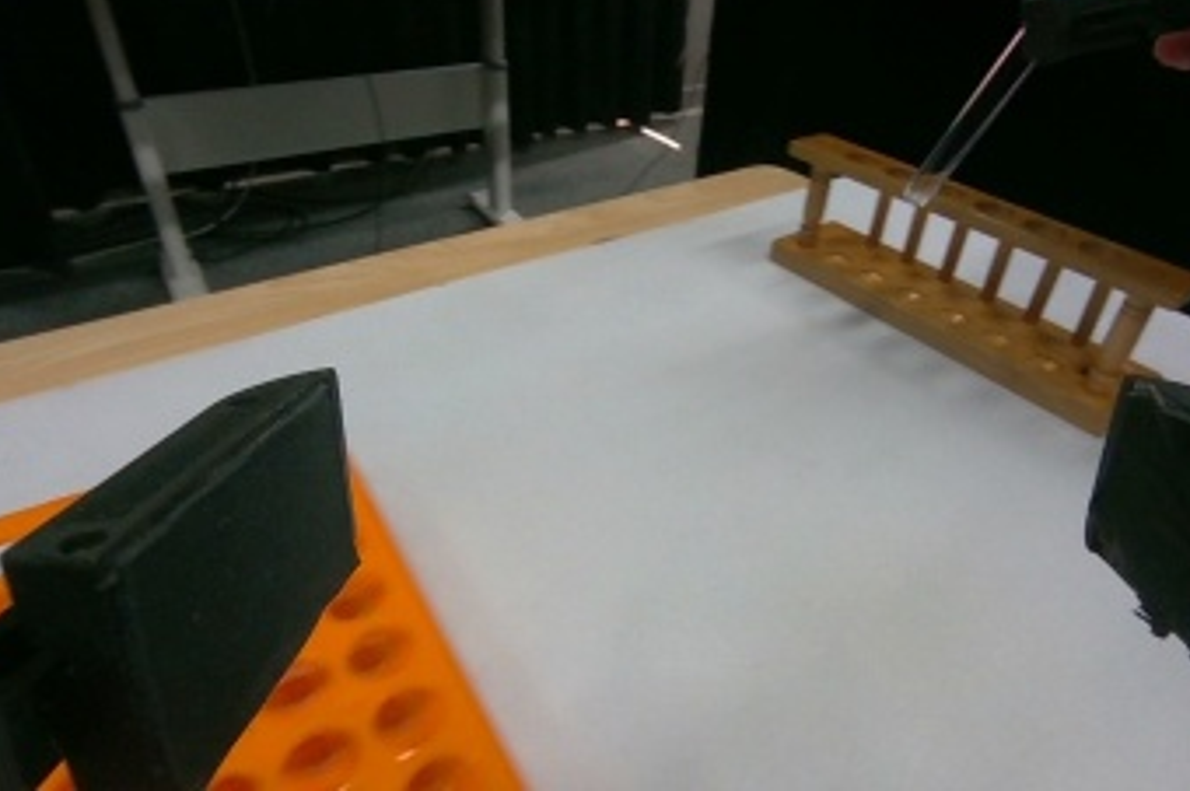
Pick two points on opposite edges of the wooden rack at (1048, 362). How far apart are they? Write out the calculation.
True size ≈ 21.3 cm
Edge pixels: (804, 222), (1130, 348)
Apparent size = √((1130 - 804)² + (348 - 222)²) = 350 px
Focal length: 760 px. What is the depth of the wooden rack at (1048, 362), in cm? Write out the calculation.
Depth = focal length · true size / apparent size = 760 · 21.3 / 350 = 46.3 cm
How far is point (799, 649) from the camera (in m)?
0.279
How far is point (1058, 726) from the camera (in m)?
0.260
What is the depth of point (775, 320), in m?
0.469
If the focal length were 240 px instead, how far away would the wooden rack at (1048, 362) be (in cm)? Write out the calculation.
Depth = focal length · true size / apparent size = 240 · 21.3 / 350 = 14.6 cm
